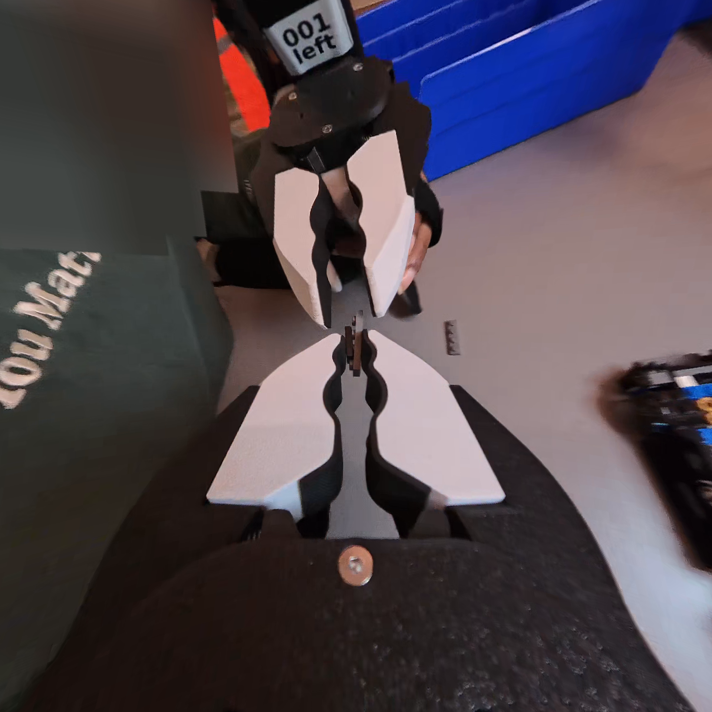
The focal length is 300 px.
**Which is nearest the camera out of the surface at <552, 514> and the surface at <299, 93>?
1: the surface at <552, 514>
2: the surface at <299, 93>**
1: the surface at <552, 514>

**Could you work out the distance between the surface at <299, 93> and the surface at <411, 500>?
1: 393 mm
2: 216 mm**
2: 216 mm

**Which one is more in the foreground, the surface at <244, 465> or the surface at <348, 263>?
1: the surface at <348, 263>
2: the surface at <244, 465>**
2: the surface at <244, 465>

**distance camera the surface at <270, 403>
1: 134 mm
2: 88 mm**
2: 88 mm

